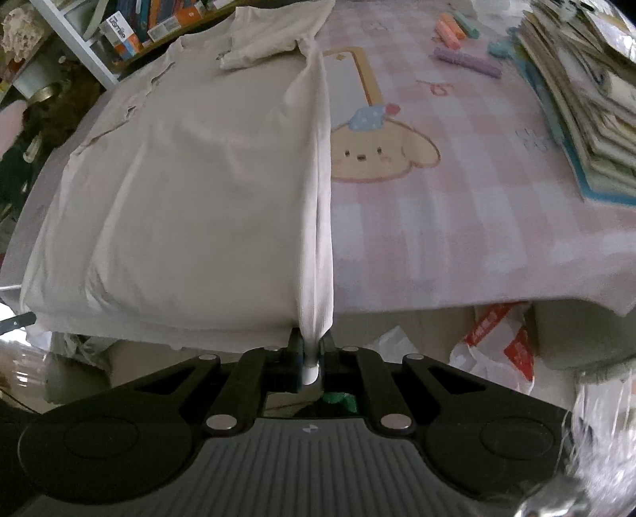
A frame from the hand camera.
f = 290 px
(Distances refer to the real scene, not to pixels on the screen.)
Find the distance between the spot at pixel (506, 197) and the spot at pixel (485, 83).
144 millimetres
If you measured from the camera, would the spot at pixel (101, 203) or the spot at pixel (490, 406) be closer?
the spot at pixel (490, 406)
What's the as-the-crow-flies distance from the spot at pixel (490, 406) to the spot at pixel (289, 226)?
155 millimetres
how far is it the spot at pixel (200, 95) to the spot at pixel (101, 203)
197 millimetres
depth check: the spot at pixel (506, 197) beyond the spot at pixel (200, 95)?
nope
What's the depth to the spot at pixel (223, 278)?
194 millimetres
